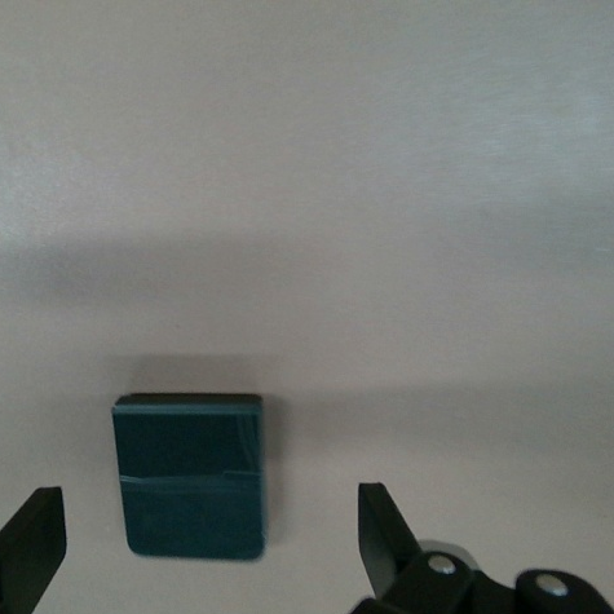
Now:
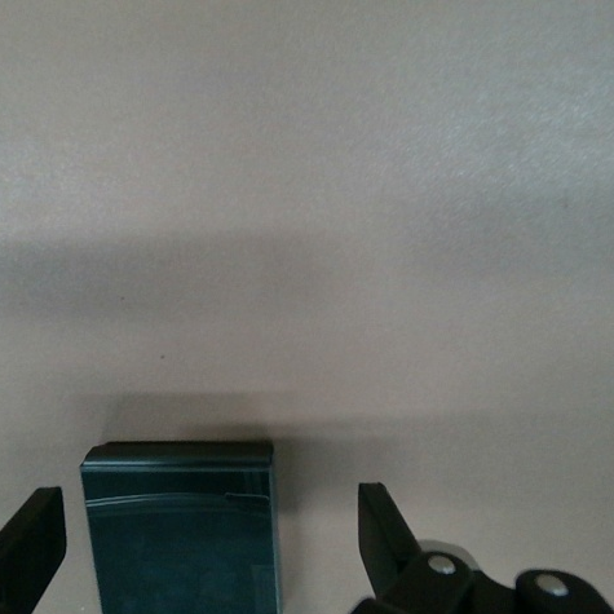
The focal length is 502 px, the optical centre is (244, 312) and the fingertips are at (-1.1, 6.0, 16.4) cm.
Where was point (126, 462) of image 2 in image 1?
[147, 406]
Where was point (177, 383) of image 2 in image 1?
[190, 347]
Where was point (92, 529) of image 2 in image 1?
[119, 461]
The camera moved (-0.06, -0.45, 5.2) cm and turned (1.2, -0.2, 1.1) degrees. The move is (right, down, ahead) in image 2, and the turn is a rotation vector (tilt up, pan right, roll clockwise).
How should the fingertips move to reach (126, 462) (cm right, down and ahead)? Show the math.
Same point in image 1: (147, 406)
Lens distortion: small
Without the rotation = (147, 406) rotated by (-1.2, 0.2, -1.1) degrees = (150, 419)
Shift in y = 419 - 462 = -43 px
Pixels from centre = 419 - 312 = 107 px
Depth = (focal length * move down - pixels from centre * move ahead) / shift = (502 * (-0.45) - 107 * 5.2) / (-43) = (-225.9 - 556.4) / (-43) = -782.3 / (-43) = 18.2 cm
Right of the camera = (x - centre x) * depth / focal length = (126 - 244) * 18.2 / 502 = -4.3 cm
Down from the camera = (y - centre y) * depth / focal length = (462 - 312) * 18.2 / 502 = 5.4 cm
From the fingertips = (right, down, depth) - fingertips = (-4.3, 5.4, 18.2) - (-1.1, 6.0, 16.4) = (-3.2, -0.6, 1.8) cm
Would the fingertips close on that exact spot? no
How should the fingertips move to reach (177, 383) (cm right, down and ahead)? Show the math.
Same point in image 1: (190, 347)
Lens distortion: small
Without the rotation = (190, 347) rotated by (-1.2, 0.2, -1.1) degrees = (192, 359)
Shift in y = 359 - 383 = -24 px
Pixels from centre = 359 - 312 = 47 px
Depth = (focal length * move down - pixels from centre * move ahead) / shift = (502 * (-0.45) - 47 * 5.2) / (-24) = (-225.9 - 244.4) / (-24) = -470.3 / (-24) = 19.6 cm
Right of the camera = (x - centre x) * depth / focal length = (177 - 244) * 19.6 / 502 = -2.6 cm
Down from the camera = (y - centre y) * depth / focal length = (383 - 312) * 19.6 / 502 = 2.8 cm
From the fingertips = (right, down, depth) - fingertips = (-2.6, 2.8, 19.6) - (-1.1, 6.0, 16.4) = (-1.5, -3.2, 3.2) cm
Would the fingertips close on that exact spot? no
